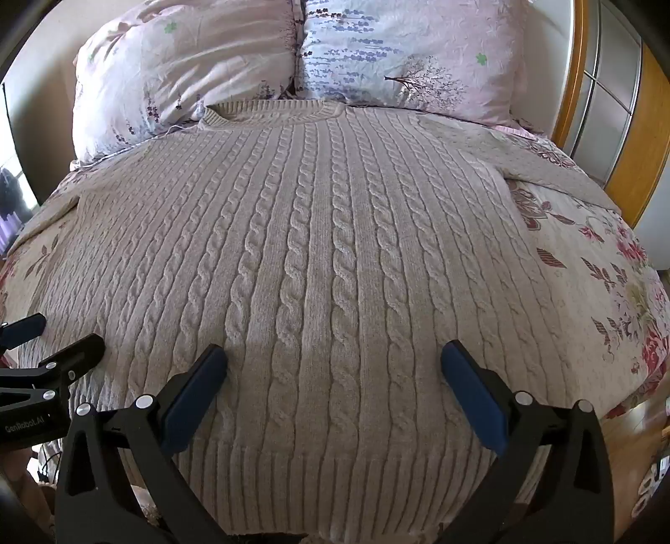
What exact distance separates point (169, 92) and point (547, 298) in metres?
0.522

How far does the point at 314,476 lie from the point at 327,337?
5.7cm

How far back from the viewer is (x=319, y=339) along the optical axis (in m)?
0.106

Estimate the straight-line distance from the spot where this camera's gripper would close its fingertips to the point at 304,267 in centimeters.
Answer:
4.2

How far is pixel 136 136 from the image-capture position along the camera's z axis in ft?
1.047

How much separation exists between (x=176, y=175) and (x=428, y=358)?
267 mm

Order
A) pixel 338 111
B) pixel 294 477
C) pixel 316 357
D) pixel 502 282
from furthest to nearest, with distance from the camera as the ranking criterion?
pixel 338 111 > pixel 502 282 > pixel 316 357 > pixel 294 477

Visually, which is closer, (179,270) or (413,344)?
(413,344)

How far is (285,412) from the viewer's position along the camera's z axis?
3.37 inches

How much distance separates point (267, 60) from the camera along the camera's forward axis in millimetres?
291

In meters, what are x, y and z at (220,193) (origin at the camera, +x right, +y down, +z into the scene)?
(-0.090, -0.062, 0.183)

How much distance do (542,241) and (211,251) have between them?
0.239 m

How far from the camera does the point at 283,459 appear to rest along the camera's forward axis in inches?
2.90

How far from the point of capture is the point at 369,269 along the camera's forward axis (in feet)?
0.428

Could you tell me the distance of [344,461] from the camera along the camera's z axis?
0.073 metres

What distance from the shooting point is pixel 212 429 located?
3.11 inches

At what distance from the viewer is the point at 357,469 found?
7.1cm

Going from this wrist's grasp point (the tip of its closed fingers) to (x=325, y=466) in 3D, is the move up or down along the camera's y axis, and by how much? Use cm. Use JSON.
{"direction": "down", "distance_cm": 3.2}

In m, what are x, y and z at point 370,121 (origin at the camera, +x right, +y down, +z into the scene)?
(0.047, -0.193, 0.288)

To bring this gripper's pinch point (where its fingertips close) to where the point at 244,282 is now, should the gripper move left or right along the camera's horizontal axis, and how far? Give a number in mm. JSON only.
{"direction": "left", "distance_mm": 46}

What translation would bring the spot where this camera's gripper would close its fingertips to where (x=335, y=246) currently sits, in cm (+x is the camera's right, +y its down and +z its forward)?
(0.0, -5.1, 1.3)

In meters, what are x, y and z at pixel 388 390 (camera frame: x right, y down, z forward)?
(0.021, 0.045, 0.091)

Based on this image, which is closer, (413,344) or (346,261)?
(413,344)

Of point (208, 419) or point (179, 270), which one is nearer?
point (208, 419)

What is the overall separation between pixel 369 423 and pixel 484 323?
0.071 metres

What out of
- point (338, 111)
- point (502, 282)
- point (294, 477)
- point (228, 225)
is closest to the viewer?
point (294, 477)

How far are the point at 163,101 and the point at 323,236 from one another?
39.8cm
